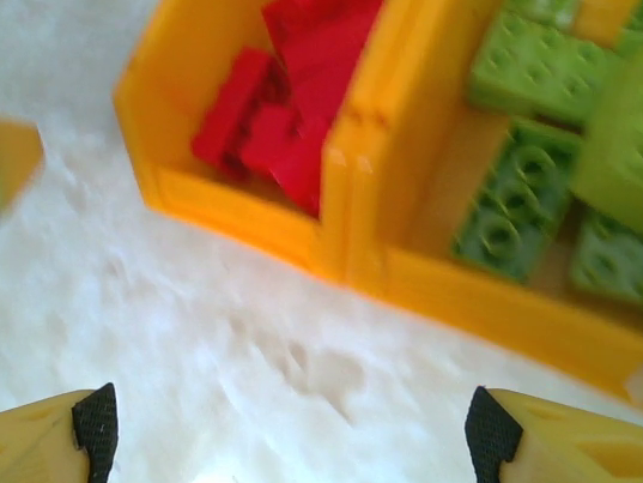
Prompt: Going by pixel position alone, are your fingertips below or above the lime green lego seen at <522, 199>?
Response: Below

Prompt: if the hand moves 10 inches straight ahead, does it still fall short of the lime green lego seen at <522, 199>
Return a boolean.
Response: False

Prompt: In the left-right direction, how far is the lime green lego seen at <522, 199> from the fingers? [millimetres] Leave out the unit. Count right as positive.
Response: +94

